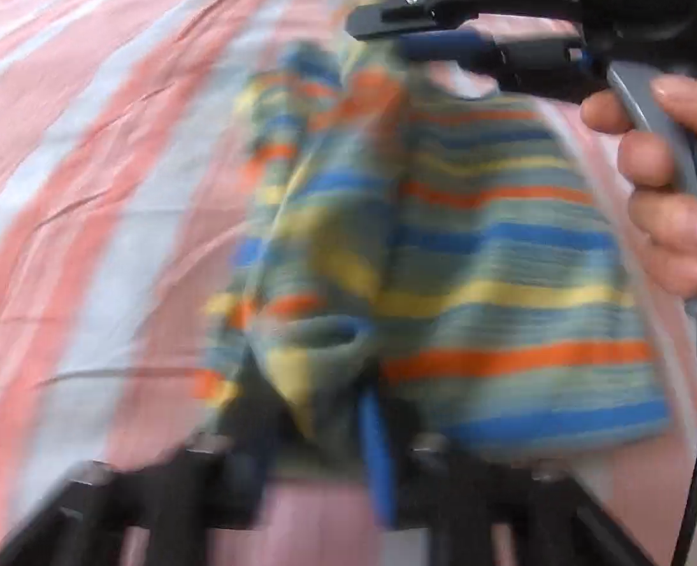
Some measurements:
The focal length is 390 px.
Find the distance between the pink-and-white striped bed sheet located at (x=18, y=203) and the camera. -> 0.114 metres
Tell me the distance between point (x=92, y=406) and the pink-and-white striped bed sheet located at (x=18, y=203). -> 0.093 metres
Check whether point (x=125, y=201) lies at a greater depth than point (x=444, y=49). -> no
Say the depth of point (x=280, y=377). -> 0.100 metres
